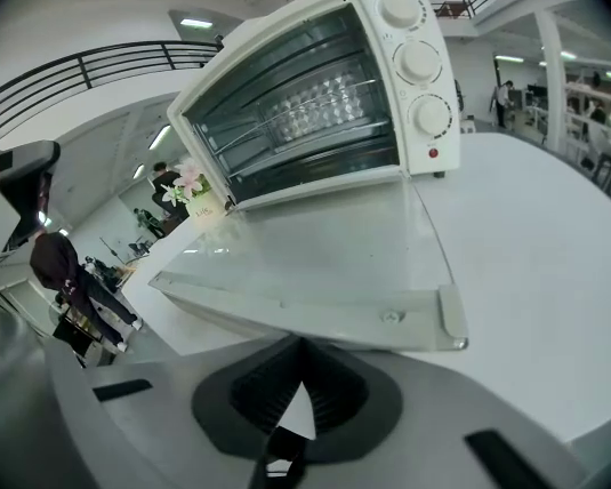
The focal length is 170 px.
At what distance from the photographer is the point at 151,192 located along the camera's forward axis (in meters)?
4.963

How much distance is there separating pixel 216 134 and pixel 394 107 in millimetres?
324

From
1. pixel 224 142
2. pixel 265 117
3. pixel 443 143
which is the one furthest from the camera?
pixel 265 117

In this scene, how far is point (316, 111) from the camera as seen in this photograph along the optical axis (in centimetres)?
37.2

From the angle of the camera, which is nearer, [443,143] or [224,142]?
[443,143]

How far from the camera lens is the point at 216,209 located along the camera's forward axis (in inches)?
18.02

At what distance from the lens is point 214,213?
459mm

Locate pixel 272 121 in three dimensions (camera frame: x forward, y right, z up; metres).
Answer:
(0.407, -0.088, 0.332)

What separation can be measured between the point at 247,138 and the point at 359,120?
10.64 inches

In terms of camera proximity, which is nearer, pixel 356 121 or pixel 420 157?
pixel 420 157

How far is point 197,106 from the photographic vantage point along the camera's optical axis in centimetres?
22.6

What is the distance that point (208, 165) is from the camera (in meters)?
0.294

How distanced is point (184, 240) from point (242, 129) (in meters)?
0.366

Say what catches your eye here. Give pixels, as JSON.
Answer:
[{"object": "handle", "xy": [312, 310]}, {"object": "oven", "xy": [323, 88]}]

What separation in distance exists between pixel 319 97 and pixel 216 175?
303 mm

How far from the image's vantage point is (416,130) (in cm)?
16.1

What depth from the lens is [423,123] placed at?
0.493ft

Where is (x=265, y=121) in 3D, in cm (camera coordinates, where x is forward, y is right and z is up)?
(40.1, -10.5, 32.8)
